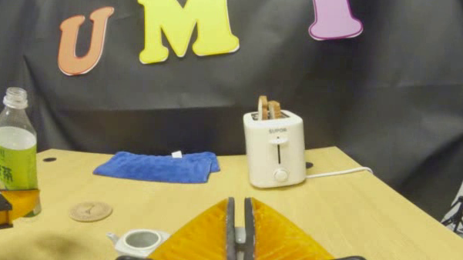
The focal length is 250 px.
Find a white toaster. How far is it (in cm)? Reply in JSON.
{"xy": [273, 135], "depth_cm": 50.8}
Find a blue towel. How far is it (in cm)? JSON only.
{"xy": [188, 169], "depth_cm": 66.2}
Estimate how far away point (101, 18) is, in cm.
88.0
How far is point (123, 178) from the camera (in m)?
0.61
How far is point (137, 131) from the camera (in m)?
0.86
